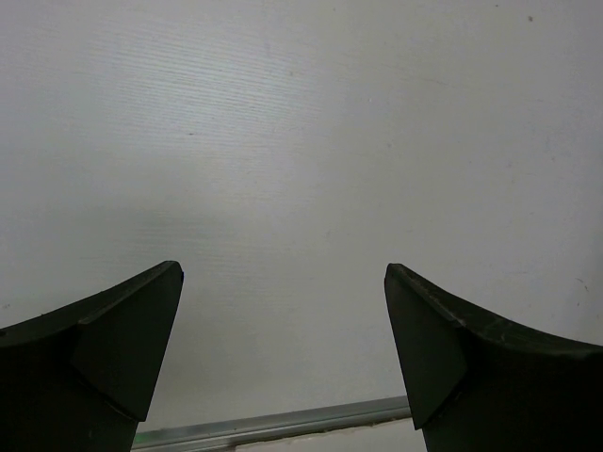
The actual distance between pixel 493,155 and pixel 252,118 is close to 12 inches.
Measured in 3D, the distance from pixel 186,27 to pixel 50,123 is 6 inches.
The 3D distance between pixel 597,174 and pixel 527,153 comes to 6 inches.
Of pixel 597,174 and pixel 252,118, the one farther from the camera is pixel 597,174.
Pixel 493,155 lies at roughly 18 inches from the camera.
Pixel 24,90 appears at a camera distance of 12 inches.
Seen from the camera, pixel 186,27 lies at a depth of 13 inches.
